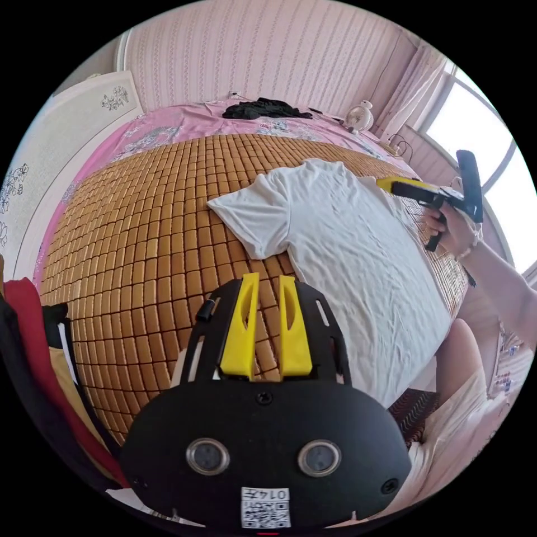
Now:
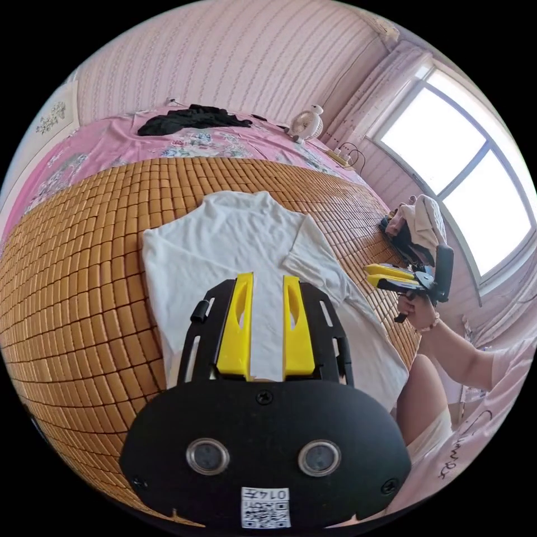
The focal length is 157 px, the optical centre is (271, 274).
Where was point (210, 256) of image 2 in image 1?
[318, 190]
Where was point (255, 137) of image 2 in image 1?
[319, 127]
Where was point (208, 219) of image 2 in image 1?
[311, 172]
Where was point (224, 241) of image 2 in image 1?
[323, 185]
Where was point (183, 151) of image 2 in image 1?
[271, 132]
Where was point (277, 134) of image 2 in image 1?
[334, 125]
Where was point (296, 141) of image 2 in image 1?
[352, 132]
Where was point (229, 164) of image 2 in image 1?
[309, 145]
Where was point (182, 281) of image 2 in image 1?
[304, 197]
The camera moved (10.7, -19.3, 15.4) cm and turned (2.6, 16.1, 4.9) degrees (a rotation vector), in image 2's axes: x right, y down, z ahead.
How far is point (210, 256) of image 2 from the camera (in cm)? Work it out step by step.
Same point in image 1: (318, 190)
Lens distortion: too large to triangulate
Estimated depth: about 27.4 cm
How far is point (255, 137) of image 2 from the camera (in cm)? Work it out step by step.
Same point in image 1: (319, 127)
Lens distortion: too large to triangulate
Estimated depth: about 68.9 cm
